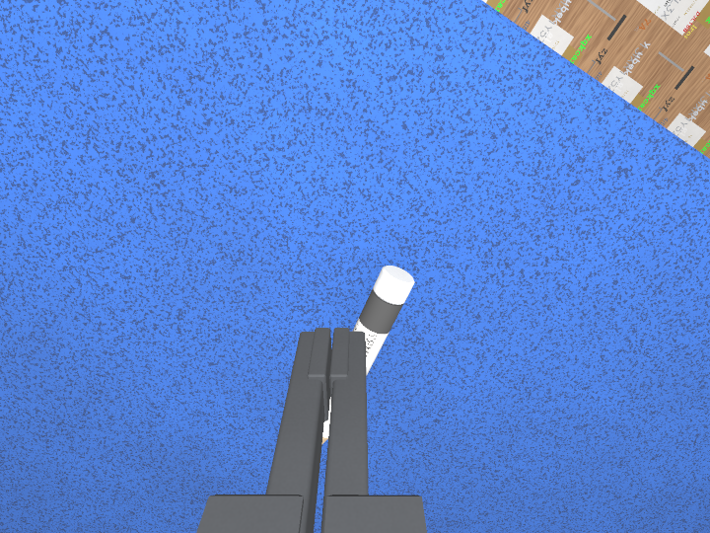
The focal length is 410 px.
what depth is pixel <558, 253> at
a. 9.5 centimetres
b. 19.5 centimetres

b.

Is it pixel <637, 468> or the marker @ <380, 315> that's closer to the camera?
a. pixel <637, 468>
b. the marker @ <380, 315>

b.

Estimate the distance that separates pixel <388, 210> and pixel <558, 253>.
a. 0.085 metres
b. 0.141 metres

a.

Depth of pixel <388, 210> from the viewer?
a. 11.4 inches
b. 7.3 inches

b.

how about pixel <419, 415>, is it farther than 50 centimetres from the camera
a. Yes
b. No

b.

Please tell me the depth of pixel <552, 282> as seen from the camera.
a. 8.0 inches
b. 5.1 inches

a.

